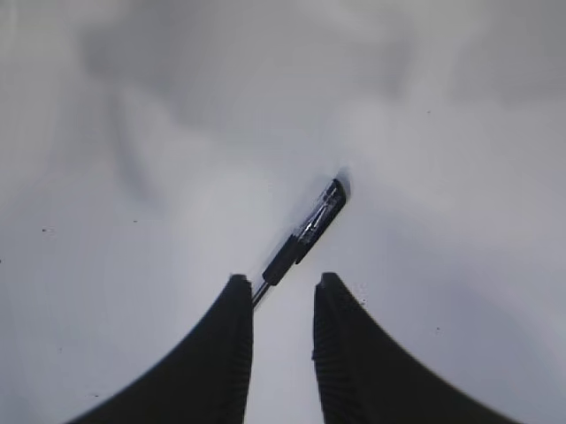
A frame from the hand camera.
how far away is the pen at pixel column 301, row 239 from the camera in this shot
Report lengths in cm. Digits only.
=> 22.9
Let me know whether the spot at pixel column 241, row 238 is farther from the camera than 30 cm.
=> No.
What is the distance between the spot at pixel column 241, row 238 and the pen at pixel column 301, row 239, measured point to point in cm? Digits only.
=> 3.6
Assess if the spot at pixel column 292, row 138 is at a larger distance from the camera than the spot at pixel column 130, row 355.
=> No.
For this image, is the camera closer to the spot at pixel column 70, row 219 or not, when compared with the spot at pixel column 225, row 367?
=> No.
